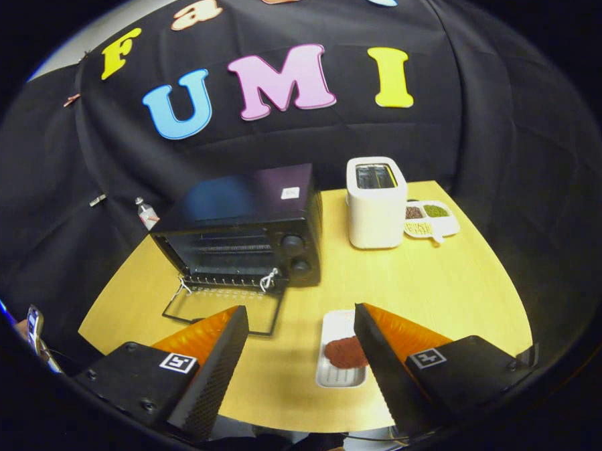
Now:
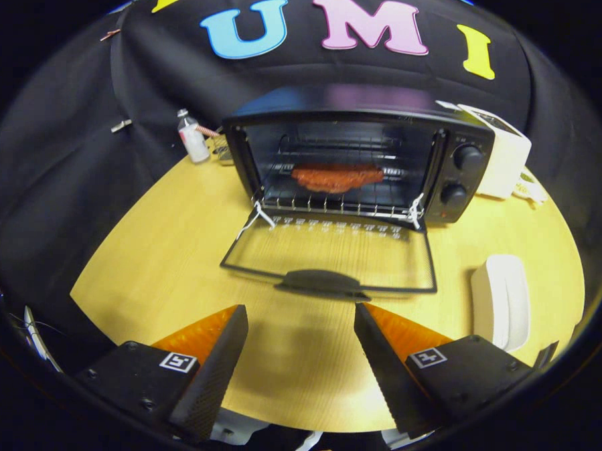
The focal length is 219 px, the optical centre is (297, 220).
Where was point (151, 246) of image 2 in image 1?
[130, 304]
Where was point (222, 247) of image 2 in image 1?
[169, 305]
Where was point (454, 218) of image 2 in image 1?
[315, 279]
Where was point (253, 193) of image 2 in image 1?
[182, 270]
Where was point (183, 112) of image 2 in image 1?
[139, 200]
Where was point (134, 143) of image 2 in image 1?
[110, 216]
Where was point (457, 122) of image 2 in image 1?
[274, 221]
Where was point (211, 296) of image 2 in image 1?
[163, 335]
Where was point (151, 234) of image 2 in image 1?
[129, 295]
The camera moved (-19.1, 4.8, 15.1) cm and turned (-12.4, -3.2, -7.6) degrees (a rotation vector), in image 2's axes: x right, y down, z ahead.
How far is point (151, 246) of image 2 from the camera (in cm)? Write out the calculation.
In image 1: (130, 304)
Lens distortion: too large to triangulate
Estimated depth ≈ 37.8 cm
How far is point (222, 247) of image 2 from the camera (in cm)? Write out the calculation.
In image 1: (169, 305)
Lens distortion: too large to triangulate
Estimated depth ≈ 34.2 cm
